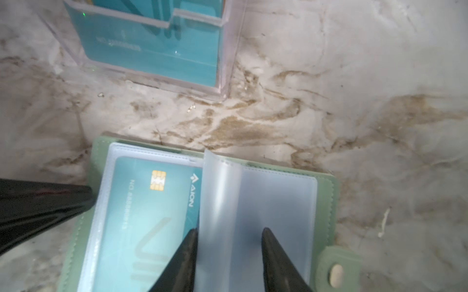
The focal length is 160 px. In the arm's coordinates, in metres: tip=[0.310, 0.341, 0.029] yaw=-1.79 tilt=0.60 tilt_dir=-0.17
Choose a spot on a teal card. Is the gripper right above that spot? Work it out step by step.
Teal card: pixel (153, 207)
Going straight down, the gripper lands at: (228, 236)
Gap right in the image ~ -0.044 m
Gap up in the image ~ 0.016 m
Image right, in the arm's axes = (cos(yaw), sin(yaw)) = (cos(-1.79), sin(-1.79)) = (-0.217, -0.976)
Image up, in the arm's axes = (-sin(yaw), cos(yaw)) = (0.976, -0.217)
Move = gap right * image right + gap up * image up = -0.044 * (-0.217, -0.976) + 0.016 * (0.976, -0.217) = (0.025, 0.039) m
Target = tip + move = (0.310, 0.341) + (0.025, 0.039) = (0.335, 0.380) m
Length of the move = sqrt(0.025**2 + 0.039**2) = 0.046 m
Lined up (within 0.02 m)? 0.046 >= 0.02, so no
